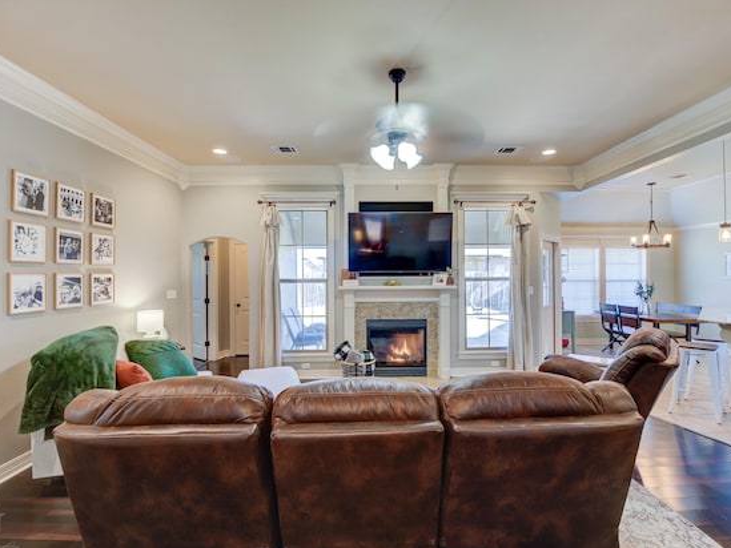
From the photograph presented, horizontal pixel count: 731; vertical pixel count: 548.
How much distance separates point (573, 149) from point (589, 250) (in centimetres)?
349

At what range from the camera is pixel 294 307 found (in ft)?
16.3

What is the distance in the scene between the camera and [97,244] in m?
3.40

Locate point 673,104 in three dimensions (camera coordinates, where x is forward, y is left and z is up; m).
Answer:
(2.98, -2.69, 1.48)

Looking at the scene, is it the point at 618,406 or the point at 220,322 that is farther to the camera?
the point at 220,322

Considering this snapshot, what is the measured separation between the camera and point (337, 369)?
490cm

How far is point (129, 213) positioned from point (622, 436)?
453 cm

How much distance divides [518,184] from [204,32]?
161 inches

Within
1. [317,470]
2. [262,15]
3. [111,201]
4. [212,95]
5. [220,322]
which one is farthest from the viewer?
[220,322]

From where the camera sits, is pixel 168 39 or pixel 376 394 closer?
pixel 376 394

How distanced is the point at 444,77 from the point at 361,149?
167cm

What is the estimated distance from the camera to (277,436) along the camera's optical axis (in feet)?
3.94

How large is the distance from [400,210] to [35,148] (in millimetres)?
3633

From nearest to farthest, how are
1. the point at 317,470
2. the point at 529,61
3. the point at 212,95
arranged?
the point at 317,470 < the point at 529,61 < the point at 212,95

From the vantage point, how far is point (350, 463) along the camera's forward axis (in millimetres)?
1226

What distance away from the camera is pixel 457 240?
4.79 metres

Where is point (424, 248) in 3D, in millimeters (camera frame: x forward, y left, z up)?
(4562, -772, 339)

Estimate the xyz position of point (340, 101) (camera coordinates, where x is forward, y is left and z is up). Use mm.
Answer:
(2981, 210, 1465)

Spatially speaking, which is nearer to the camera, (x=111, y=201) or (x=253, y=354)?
(x=111, y=201)

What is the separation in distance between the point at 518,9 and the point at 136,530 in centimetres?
300

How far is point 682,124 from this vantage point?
10.6 ft

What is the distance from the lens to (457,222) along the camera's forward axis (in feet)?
15.7

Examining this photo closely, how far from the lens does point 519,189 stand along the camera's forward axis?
15.9ft
